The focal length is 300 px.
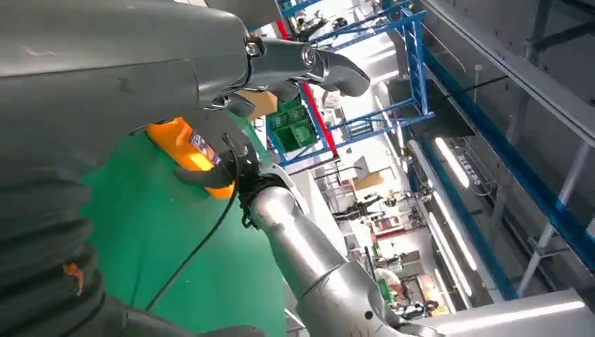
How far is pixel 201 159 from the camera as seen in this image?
1.764 feet

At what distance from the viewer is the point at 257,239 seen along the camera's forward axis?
834mm

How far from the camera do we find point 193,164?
0.53 metres

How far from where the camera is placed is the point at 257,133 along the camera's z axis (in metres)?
1.16

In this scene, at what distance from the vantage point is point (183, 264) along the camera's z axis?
470 millimetres

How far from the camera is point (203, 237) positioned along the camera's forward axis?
57.2 centimetres

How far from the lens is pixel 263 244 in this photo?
86.0 centimetres
